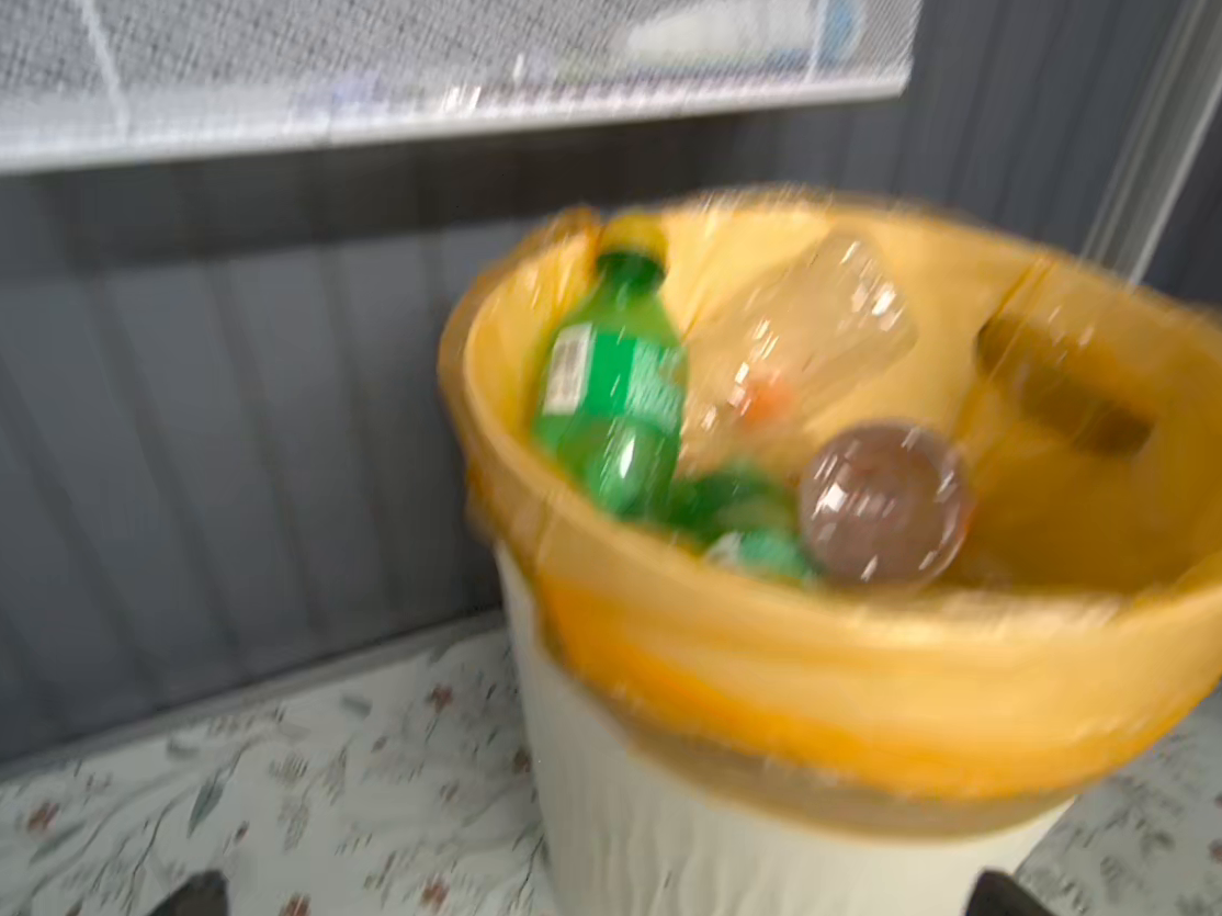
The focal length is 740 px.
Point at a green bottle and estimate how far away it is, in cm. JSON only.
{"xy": [617, 355], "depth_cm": 28.6}
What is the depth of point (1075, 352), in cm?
30.2
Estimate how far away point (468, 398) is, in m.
0.224
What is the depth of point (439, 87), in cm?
27.1
